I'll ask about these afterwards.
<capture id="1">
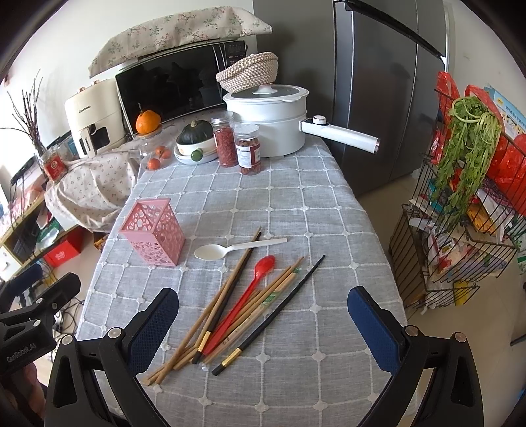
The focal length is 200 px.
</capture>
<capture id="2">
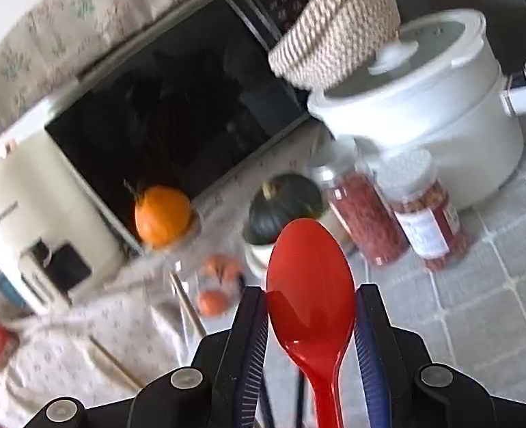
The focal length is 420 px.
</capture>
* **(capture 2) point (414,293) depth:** 40.4 cm.
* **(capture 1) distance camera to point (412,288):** 42.5 cm.
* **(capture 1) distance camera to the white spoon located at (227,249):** 33.6 cm.
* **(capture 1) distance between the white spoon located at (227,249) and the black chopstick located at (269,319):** 13.6 cm.
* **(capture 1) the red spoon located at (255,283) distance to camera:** 29.8 cm.
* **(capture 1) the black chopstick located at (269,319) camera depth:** 25.9 cm.
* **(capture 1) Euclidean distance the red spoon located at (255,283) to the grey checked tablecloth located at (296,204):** 19.1 cm.
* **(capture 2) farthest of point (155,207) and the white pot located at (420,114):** Point (155,207).
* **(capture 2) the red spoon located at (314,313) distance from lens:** 11.6 cm.
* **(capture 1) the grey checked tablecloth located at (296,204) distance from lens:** 41.0 cm.
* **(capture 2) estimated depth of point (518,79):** 37.5 cm.
